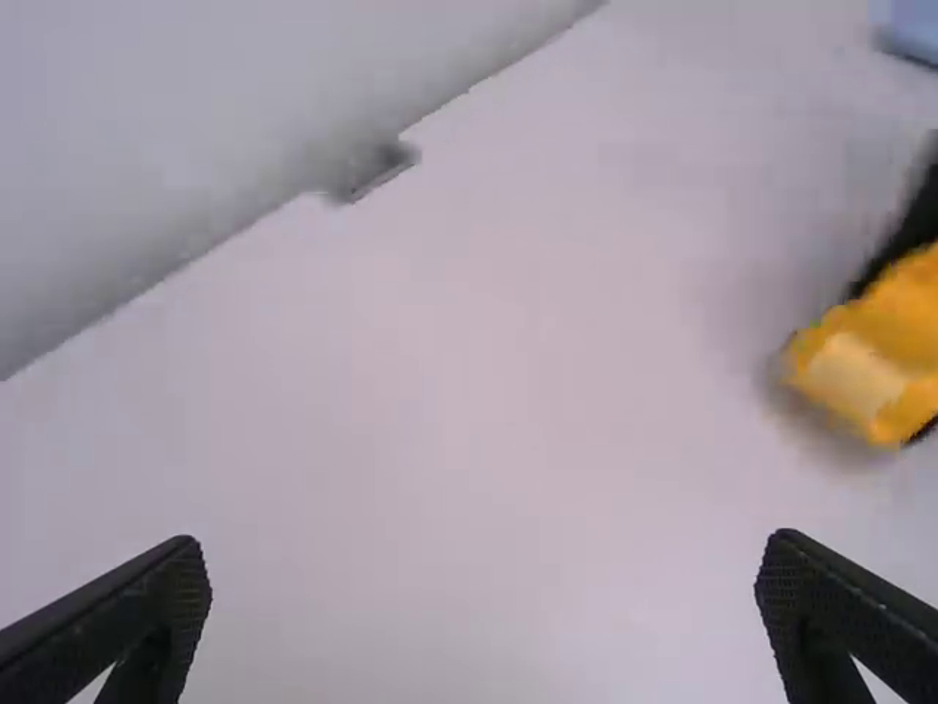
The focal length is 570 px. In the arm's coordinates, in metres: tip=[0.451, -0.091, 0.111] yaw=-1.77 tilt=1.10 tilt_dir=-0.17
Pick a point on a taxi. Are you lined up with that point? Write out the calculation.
Taxi: at (866, 360)
Going straight down, the gripper lands at: (511, 682)
Gap right in the picture ≈ 0.145 m
Gap up in the picture ≈ 0.102 m
Picture right, in the arm's axes = (cos(yaw), sin(yaw)) = (cos(-1.77), sin(-1.77)) = (-0.198, -0.980)
Picture up, in the arm's axes = (-sin(yaw), cos(yaw)) = (0.980, -0.198)
Move = gap right * picture right + gap up * picture up = 0.145 * (-0.198, -0.980) + 0.102 * (0.980, -0.198) = (0.071, -0.162) m
New position = tip + move = (0.451, -0.091) + (0.071, -0.162) = (0.522, -0.253) m
Length of the move = sqrt(0.071^2 + (-0.162)^2) = 0.177 m
Lined up (within 0.02 m)? 0.177 >= 0.02, so no
